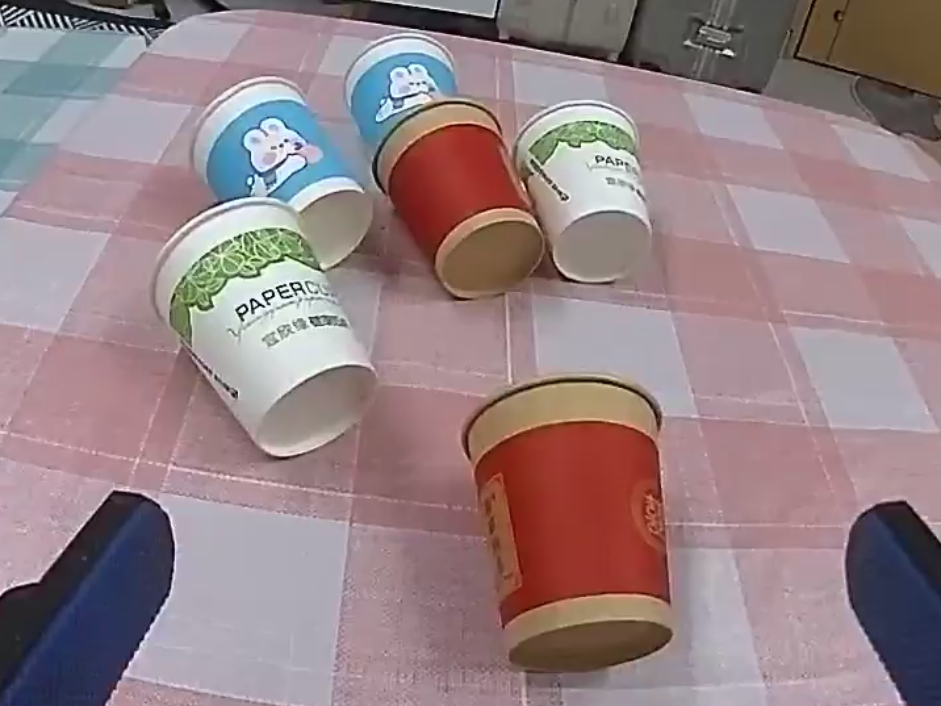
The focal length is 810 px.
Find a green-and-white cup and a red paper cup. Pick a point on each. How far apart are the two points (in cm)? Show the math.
Green-and-white cup: pixel (576, 155), depth ≈ 42.8 cm
Red paper cup: pixel (444, 167), depth ≈ 39.9 cm
Difference across the image ≈ 6.9 cm
Depth difference = 42.8 - 39.9 = 2.9 cm
Straight-line distance = sqrt(difference across the image^2 + depth difference^2) = sqrt(6.9^2 + 2.9^2) = 7.5 cm
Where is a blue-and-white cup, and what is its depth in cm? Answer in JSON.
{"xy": [262, 143], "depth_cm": 37.8}
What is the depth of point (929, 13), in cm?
222.7
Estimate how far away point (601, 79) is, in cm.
67.2
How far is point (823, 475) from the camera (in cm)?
35.2
